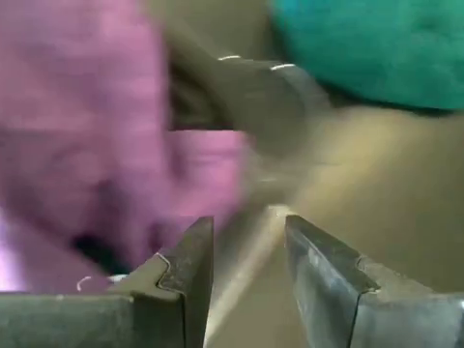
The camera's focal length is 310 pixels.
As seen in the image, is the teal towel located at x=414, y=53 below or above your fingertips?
above

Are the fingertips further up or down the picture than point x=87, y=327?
up

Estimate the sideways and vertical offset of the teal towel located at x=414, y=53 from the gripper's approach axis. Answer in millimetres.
right by 125 millimetres, up by 63 millimetres

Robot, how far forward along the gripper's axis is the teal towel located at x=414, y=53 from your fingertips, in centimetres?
about 14.3 centimetres

